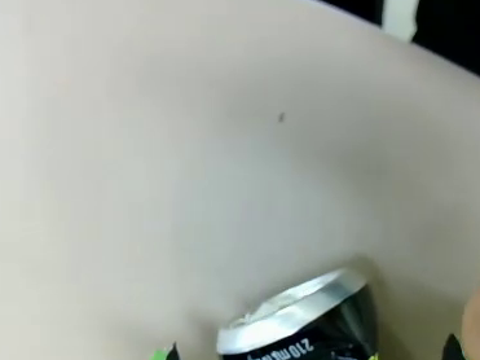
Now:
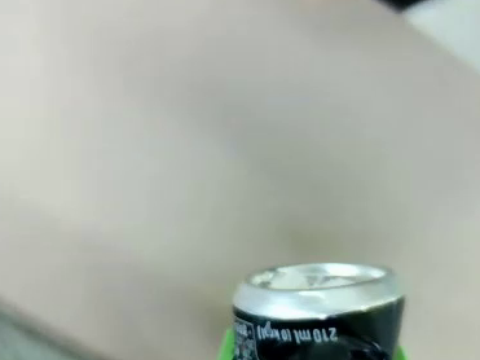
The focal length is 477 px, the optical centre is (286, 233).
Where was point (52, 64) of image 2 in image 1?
[45, 249]
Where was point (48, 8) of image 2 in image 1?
[28, 163]
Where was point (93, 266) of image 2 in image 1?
out of view
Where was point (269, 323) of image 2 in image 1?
moved
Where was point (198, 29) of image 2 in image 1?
[252, 189]
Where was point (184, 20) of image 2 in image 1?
[227, 174]
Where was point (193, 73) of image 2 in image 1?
[251, 263]
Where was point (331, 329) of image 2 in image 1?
moved
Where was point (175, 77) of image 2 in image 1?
[224, 270]
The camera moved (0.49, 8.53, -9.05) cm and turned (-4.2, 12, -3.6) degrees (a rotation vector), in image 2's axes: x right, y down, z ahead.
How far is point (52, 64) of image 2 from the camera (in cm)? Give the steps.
Same point in image 1: (45, 249)
Lens distortion: too large to triangulate
Depth by eye ≈ 24.1 cm
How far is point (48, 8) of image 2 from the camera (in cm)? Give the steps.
Same point in image 1: (28, 163)
Lens distortion: too large to triangulate
Depth by eye ≈ 23.5 cm
